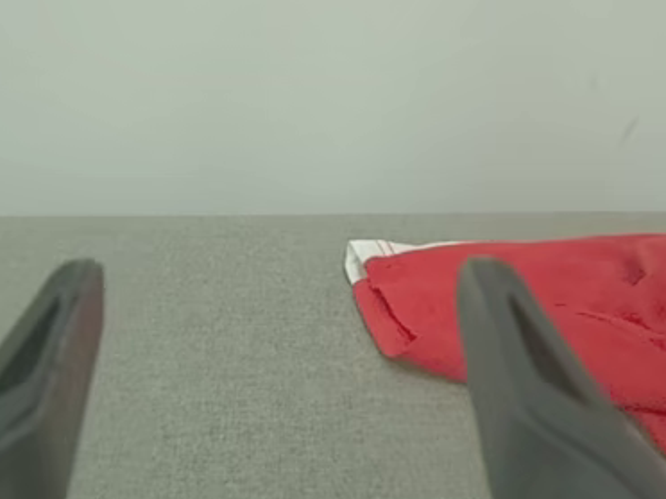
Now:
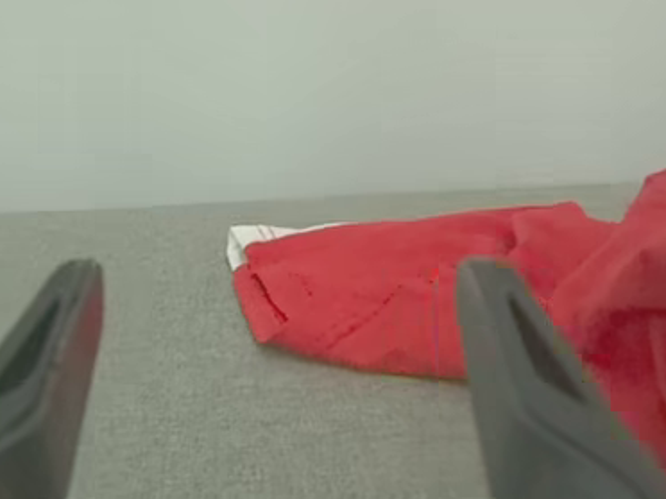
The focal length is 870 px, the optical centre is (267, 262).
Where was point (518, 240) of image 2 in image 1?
[645, 269]
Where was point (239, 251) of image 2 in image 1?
[357, 265]
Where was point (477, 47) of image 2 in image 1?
[585, 71]
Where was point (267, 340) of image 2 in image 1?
[394, 355]
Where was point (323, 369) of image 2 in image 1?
[452, 388]
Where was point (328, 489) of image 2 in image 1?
out of view
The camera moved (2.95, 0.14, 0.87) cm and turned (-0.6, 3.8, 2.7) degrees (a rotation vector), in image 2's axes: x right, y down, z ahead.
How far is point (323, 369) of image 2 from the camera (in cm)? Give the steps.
Same point in image 1: (452, 388)
Lens distortion: small
Without the rotation = (452, 388) rotated by (0.6, -3.8, -2.7) degrees = (398, 370)
Shift in x = 398 − 323 = 75 px
Pixels from centre = 398 − 267 = 131 px
Depth = (focal length × move right − pixels from centre × move ahead) ÷ shift = (870 × 2.95 − 131 × 0.87) ÷ 75 = (2566.5 − 113.97) ÷ 75 = 2452.53 ÷ 75 = 32.7 cm
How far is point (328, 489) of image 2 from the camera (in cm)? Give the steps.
Same point in image 1: out of view, so can't triangulate
Depth ≈ 27.2 cm
